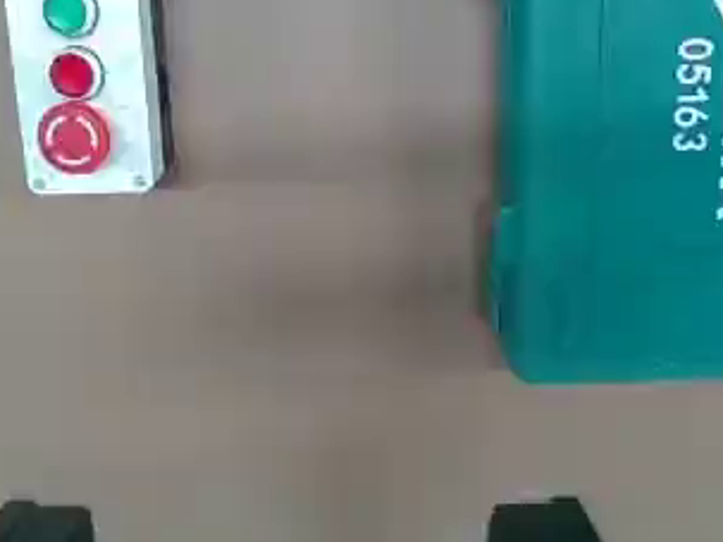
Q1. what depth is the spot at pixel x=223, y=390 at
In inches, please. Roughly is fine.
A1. 25

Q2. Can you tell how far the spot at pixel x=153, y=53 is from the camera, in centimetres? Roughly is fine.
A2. 54

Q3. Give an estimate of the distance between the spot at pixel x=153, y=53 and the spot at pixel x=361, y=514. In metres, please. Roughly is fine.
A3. 0.35

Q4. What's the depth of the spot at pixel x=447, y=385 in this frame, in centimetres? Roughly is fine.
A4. 63

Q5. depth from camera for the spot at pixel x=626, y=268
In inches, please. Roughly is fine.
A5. 21

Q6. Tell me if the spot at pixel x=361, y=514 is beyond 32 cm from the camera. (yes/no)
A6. yes

